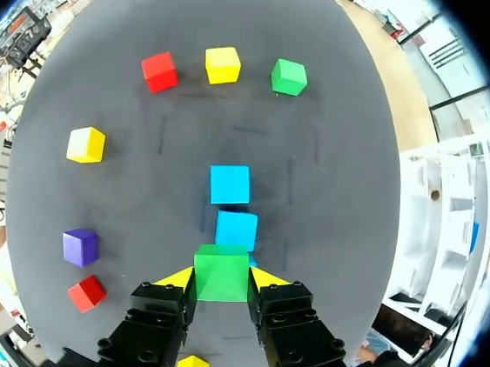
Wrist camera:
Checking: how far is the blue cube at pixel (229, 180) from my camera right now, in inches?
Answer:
5.5 inches.
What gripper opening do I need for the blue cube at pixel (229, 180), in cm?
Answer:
2.9 centimetres.
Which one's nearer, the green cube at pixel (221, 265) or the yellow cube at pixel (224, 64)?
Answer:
The green cube.
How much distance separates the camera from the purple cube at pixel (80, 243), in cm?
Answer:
12.9 centimetres.
